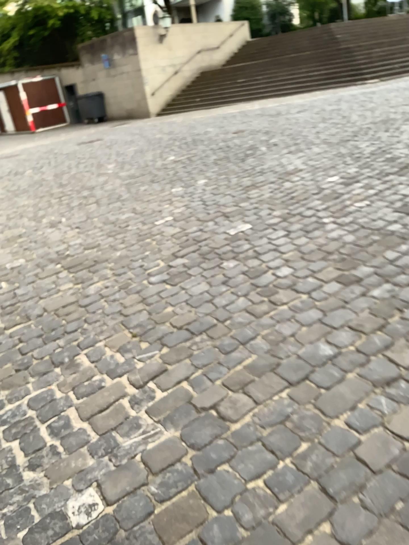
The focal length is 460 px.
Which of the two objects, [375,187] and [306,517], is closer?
[306,517]

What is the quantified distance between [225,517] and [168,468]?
31cm

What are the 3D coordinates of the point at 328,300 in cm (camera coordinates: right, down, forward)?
(70, 17, 261)

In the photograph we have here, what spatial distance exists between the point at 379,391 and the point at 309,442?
1.29 ft

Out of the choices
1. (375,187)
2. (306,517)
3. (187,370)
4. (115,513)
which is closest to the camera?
(306,517)

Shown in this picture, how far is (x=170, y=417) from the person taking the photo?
6.55 ft

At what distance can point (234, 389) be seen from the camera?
6.82ft

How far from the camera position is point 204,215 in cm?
444

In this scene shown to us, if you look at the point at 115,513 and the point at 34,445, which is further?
the point at 34,445

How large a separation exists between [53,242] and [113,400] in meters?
2.71

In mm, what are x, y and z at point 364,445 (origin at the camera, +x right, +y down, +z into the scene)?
(580, 635, 1674)

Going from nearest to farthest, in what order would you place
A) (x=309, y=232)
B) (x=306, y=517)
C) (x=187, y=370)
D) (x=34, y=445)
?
(x=306, y=517)
(x=34, y=445)
(x=187, y=370)
(x=309, y=232)

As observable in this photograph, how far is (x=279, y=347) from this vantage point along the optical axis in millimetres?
2307

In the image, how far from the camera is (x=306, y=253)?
3.21 m

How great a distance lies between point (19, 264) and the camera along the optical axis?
405 centimetres

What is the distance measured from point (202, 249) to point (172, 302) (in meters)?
0.82

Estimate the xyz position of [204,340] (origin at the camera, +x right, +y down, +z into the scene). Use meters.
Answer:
(0.00, 0.38, 2.47)

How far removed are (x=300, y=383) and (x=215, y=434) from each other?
1.48 feet

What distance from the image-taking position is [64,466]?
187cm

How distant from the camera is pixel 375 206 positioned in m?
3.75

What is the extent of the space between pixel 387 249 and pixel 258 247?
92 cm

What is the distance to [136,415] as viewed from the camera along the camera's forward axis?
2051 millimetres
